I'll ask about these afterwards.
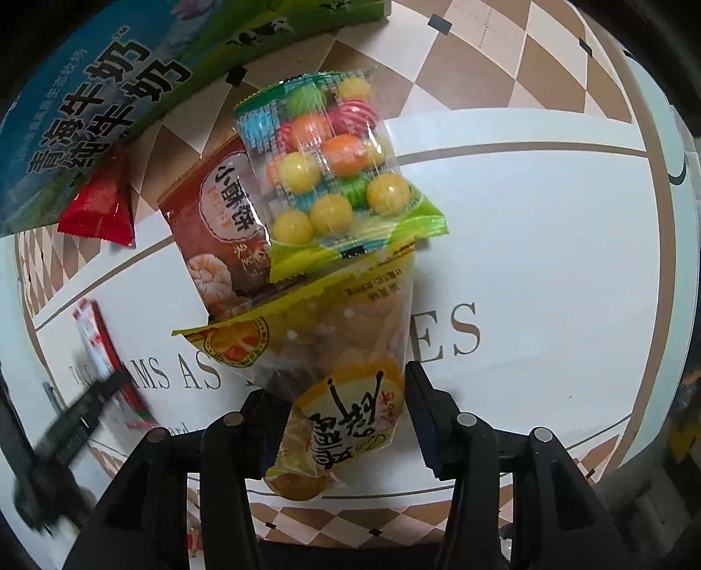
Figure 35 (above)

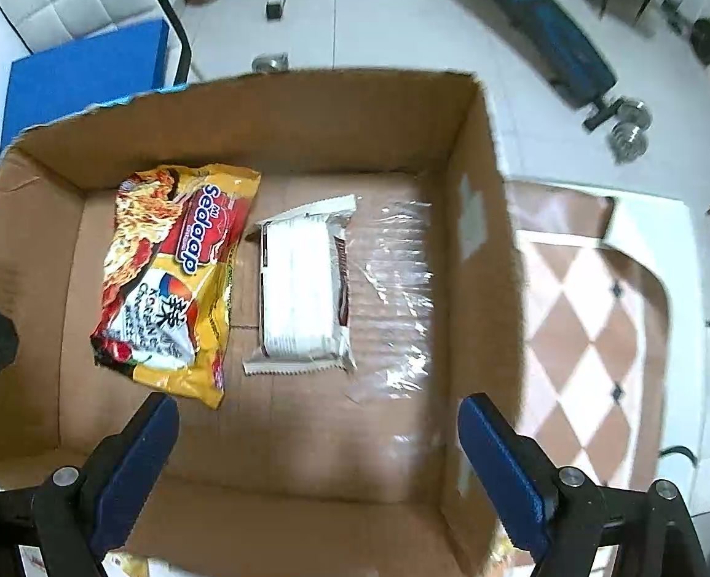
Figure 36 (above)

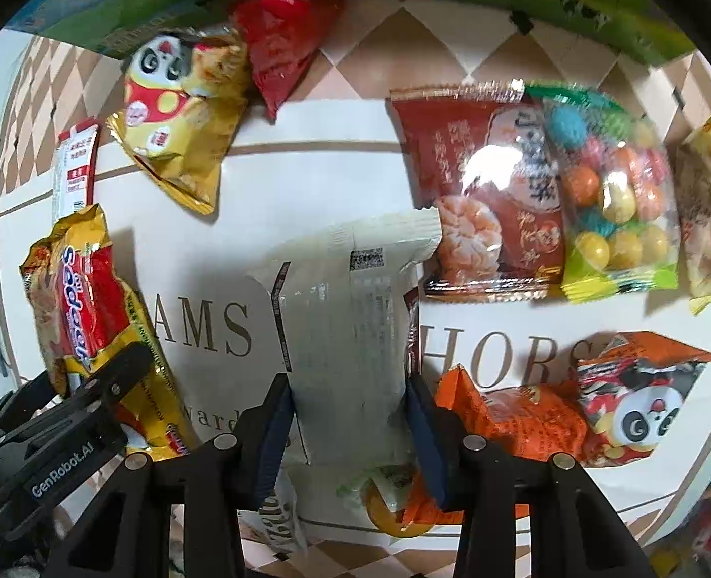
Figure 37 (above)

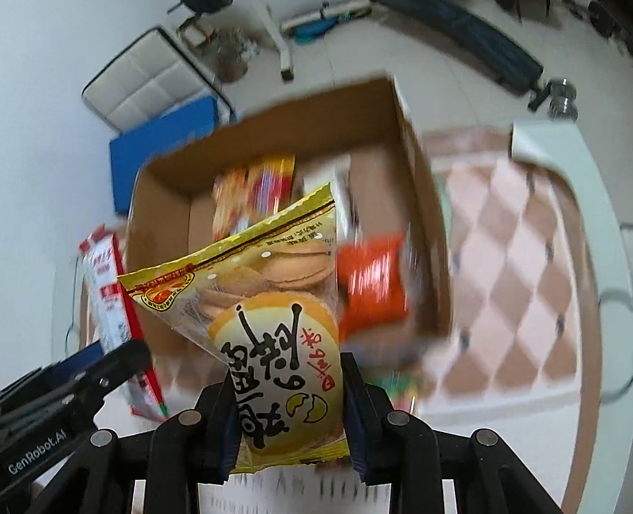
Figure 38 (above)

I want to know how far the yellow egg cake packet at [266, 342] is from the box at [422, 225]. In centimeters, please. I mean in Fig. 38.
roughly 27.5 cm
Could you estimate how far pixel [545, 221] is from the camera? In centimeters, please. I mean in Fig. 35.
The depth is 12.1 cm.
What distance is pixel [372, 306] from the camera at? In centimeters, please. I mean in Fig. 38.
I'd say 28.5 cm.
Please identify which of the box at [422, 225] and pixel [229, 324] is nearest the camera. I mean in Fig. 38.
Should be pixel [229, 324].
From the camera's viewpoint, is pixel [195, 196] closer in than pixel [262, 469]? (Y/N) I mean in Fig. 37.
N.
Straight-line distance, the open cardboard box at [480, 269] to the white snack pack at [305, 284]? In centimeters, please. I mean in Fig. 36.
Around 10.4 cm.
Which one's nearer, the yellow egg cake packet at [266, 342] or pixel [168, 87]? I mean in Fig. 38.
Closer: the yellow egg cake packet at [266, 342]
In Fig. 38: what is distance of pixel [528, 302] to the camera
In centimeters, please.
27.1 cm or so.
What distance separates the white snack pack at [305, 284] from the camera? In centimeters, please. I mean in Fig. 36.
Approximately 23.0 cm.
